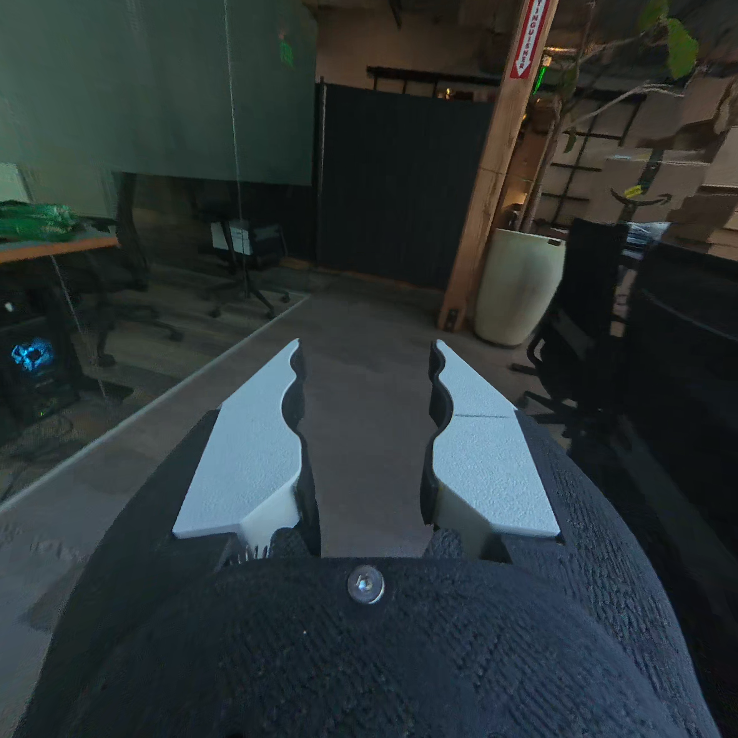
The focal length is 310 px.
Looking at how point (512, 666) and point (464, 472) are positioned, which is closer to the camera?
point (512, 666)

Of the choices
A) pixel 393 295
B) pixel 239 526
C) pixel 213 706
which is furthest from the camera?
pixel 393 295

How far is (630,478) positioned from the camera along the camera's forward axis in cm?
61.3

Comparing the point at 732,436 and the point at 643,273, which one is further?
the point at 643,273

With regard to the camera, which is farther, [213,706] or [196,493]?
[196,493]

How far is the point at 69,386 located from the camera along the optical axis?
53.33 inches

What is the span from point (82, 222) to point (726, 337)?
1658 mm

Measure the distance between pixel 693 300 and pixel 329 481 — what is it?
1.128 m

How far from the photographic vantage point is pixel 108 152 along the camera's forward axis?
103.0cm

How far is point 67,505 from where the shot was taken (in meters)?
1.004

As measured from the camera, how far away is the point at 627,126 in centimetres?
435.7

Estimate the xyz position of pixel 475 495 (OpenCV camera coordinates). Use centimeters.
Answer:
(2.3, 2.8, 6.8)

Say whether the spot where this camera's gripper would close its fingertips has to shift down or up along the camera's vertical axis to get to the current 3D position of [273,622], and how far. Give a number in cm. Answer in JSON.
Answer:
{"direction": "down", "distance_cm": 5.1}

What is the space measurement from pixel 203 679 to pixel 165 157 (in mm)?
1675

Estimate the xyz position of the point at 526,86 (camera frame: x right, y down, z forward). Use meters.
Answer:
(0.935, -1.681, 1.844)

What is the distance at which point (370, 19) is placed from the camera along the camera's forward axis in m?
3.735

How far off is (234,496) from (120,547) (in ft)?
0.068

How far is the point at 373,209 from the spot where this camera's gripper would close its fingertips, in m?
3.751

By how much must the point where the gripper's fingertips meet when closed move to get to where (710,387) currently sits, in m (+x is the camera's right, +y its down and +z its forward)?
(0.453, 0.038, 0.257)

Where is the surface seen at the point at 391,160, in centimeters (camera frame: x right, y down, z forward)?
(22.9, -215.9, 320.6)

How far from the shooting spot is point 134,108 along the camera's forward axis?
3.513 feet

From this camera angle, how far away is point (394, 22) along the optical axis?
12.020ft

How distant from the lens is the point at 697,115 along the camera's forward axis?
395.2cm

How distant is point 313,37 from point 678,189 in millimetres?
2545

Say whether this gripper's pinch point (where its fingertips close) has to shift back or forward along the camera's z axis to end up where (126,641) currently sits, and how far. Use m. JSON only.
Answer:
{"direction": "back", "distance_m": 0.107}

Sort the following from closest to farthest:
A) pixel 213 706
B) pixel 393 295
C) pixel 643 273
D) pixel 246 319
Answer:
pixel 213 706
pixel 643 273
pixel 246 319
pixel 393 295

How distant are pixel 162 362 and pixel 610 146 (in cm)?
629.2
